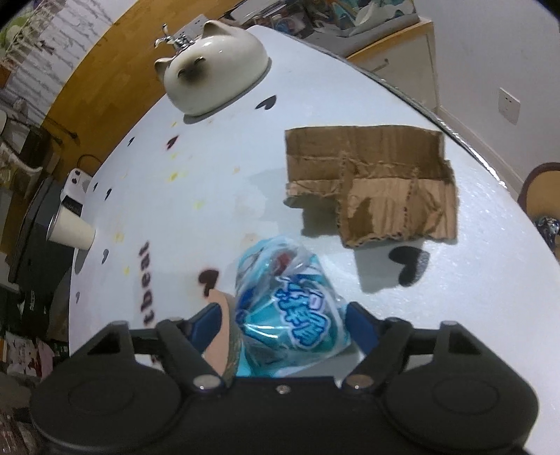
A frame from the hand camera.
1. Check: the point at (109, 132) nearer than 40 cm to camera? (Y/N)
N
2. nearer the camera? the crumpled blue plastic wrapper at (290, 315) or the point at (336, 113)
The crumpled blue plastic wrapper at (290, 315) is nearer the lens.
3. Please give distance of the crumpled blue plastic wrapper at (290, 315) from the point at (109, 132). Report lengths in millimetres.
Approximately 1421 mm.
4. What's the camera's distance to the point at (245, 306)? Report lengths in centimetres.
It's 12.3 cm away.
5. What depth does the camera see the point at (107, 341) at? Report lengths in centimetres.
Roughly 6.9 cm.
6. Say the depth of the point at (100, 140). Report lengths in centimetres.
Its depth is about 103.8 cm.
